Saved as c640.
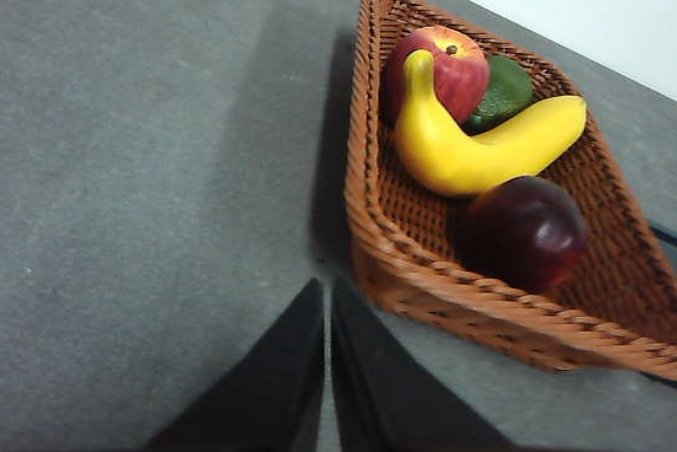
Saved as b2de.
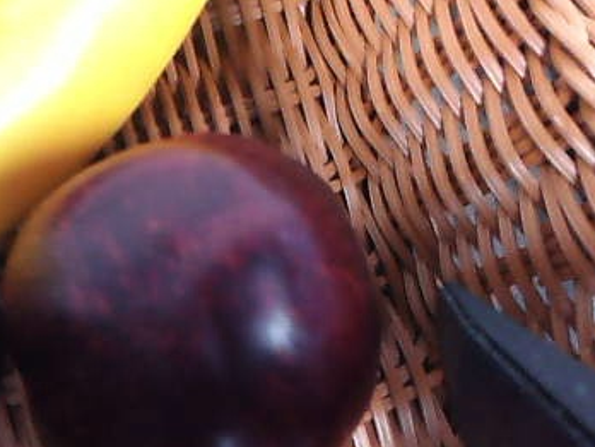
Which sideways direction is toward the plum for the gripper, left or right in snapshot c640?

Right.

